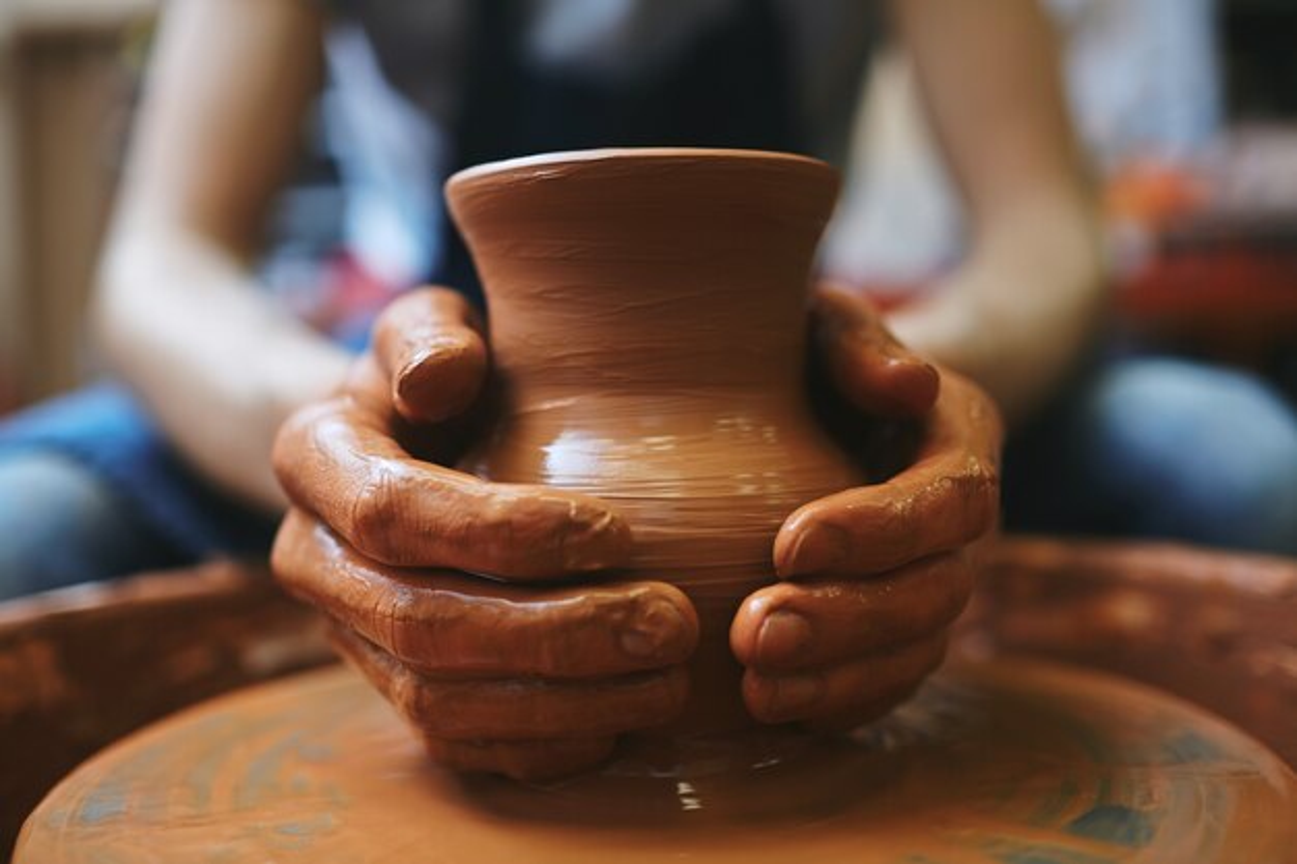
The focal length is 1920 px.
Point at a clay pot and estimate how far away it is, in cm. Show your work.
Location: (659, 361)
Edge pixels: (606, 150), (751, 722)
Apparent size = sqrt((751 - 606)^2 + (722 - 150)^2) = 590 px
Actual size: about 13.9 cm
Distance = focal length * actual size / apparent size = 1920 * 13.9 / 590 = 45.2 cm
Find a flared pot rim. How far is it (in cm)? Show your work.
Location: (637, 156)
Edge pixels: (446, 181), (836, 168)
Apparent size = sqrt((836 - 446)^2 + (181 - 168)^2) = 390 px
Actual size: about 8.9 cm
Distance = focal length * actual size / apparent size = 1920 * 8.9 / 390 = 43.8 cm
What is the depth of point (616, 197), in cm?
43.9
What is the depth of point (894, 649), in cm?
43.2
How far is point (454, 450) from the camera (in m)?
0.484
